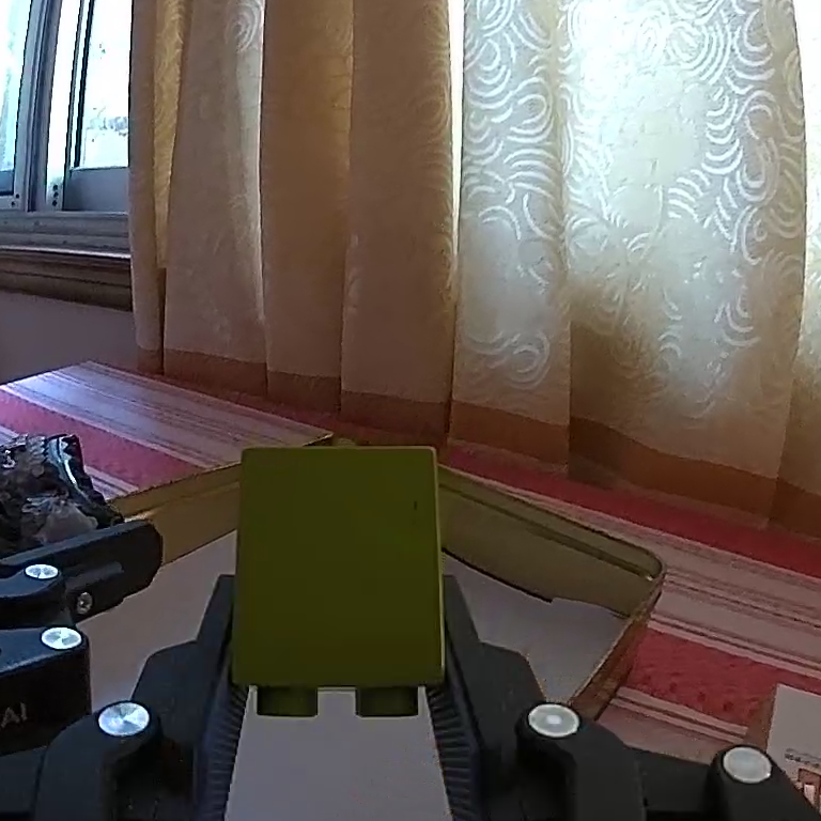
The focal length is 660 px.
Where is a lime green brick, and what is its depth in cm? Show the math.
Pixel: (338, 550)
Endpoints: (337, 447), (337, 687)
Size in the image = 687 - 447 = 240 px
True size ≈ 3.6 cm
Distance = focal length * true size / size in the image = 660 * 3.6 / 240 = 9.9 cm
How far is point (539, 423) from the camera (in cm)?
45.9
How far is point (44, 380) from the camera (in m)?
0.587
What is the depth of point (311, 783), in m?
0.193
